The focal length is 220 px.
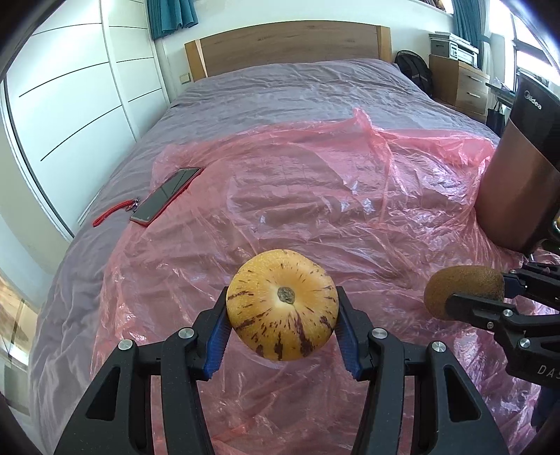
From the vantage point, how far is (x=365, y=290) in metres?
0.169

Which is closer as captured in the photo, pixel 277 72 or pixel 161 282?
pixel 161 282

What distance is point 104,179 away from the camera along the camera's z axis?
0.698 meters

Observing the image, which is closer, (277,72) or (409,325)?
(409,325)

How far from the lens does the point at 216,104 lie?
766 millimetres

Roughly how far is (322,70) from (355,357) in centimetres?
133.0

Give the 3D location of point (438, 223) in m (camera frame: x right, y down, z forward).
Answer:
(0.186, -0.015, 0.203)

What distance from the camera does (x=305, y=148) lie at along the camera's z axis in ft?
0.992

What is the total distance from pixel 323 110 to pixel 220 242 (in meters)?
0.479

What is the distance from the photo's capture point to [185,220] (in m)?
0.254

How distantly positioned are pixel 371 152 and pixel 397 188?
91mm

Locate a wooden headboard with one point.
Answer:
(287, 46)

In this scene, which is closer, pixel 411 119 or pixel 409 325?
pixel 409 325

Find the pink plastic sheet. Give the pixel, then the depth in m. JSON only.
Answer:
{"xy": [315, 196], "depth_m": 0.245}

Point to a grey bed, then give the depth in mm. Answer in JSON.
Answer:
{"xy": [298, 88], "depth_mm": 792}

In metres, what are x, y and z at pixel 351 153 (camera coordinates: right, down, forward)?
(0.111, -0.131, 0.308)

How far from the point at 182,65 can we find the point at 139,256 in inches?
68.15

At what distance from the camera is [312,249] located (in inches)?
8.23

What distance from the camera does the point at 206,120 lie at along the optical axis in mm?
594

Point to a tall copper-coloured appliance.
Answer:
(518, 182)

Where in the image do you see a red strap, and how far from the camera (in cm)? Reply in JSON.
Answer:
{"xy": [113, 209], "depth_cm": 33.3}

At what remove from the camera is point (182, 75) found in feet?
3.938
